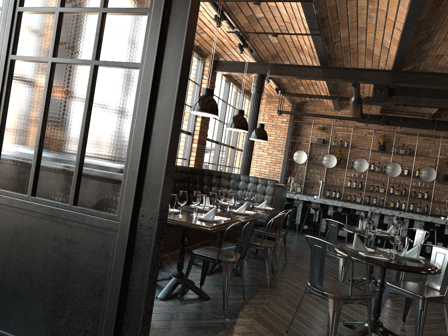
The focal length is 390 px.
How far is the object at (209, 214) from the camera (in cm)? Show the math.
Edges: (198, 218), (216, 208)
Real size ≈ 21.1 cm
Size in pixels = sqrt((216 - 198)^2 + (218 - 208)^2) = 21 px
Distance = focal length * real size / size in pixels = 390 * 21.1 / 21 = 391.9 cm
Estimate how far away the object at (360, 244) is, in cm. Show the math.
Edges: (354, 234), (373, 252)
Real size ≈ 22.3 cm
Size in pixels = sqrt((373 - 354)^2 + (252 - 234)^2) = 26 px
Distance = focal length * real size / size in pixels = 390 * 22.3 / 26 = 334.5 cm
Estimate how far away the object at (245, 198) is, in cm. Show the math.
Edges: (245, 190), (245, 204)
Real size ≈ 20.7 cm
Size in pixels = 204 - 190 = 14 px
Distance = focal length * real size / size in pixels = 390 * 20.7 / 14 = 576.6 cm
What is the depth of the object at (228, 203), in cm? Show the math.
Edges: (219, 202), (235, 204)
Real size ≈ 24.1 cm
Size in pixels = sqrt((235 - 219)^2 + (204 - 202)^2) = 16 px
Distance = focal length * real size / size in pixels = 390 * 24.1 / 16 = 587.4 cm
